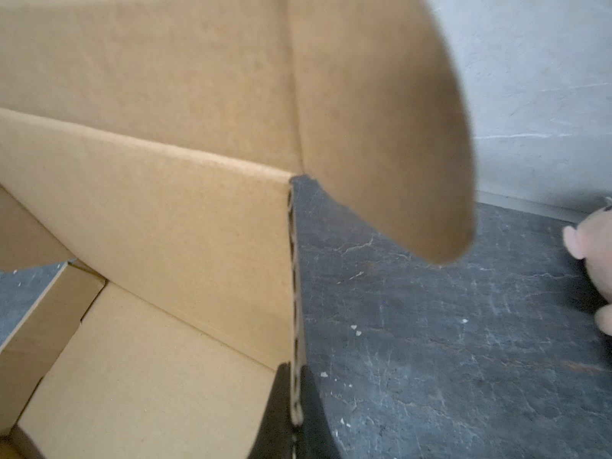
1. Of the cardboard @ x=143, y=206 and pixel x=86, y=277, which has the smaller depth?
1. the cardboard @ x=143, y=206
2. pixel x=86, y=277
1. the cardboard @ x=143, y=206
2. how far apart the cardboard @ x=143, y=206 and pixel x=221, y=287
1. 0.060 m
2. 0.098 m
1. 0.060 m
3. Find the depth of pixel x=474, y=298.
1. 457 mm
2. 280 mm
2. 280 mm
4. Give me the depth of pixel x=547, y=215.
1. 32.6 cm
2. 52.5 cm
1. 32.6 cm
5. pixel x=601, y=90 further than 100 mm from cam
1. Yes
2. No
1. Yes
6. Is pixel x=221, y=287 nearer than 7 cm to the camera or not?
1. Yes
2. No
2. No
